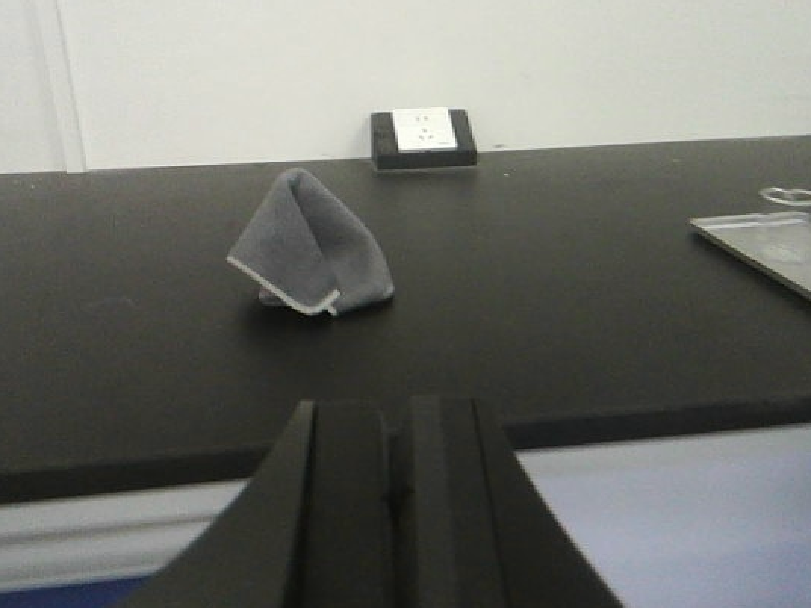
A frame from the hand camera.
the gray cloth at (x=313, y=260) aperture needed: 120mm
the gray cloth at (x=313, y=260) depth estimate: 617mm
